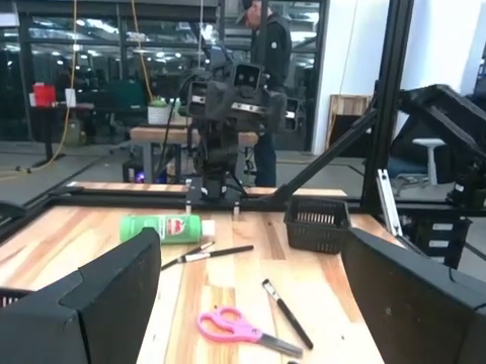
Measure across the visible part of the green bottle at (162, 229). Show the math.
Real size ≈ 16.3 cm
Opposite edges: (119, 229), (215, 229)
Size in pixels = 215 − 119 = 96 px
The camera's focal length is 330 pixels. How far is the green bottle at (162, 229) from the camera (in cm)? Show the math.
Distance from the camera = focal length × real size / size in pixels = 330 × 16.3 / 96 = 56.0 cm
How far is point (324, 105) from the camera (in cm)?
379.7
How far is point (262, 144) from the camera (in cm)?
207.2
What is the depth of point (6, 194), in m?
2.97
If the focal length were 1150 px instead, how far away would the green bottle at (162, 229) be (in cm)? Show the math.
Distance from the camera = focal length × real size / size in pixels = 1150 × 16.3 / 96 = 195.3 cm
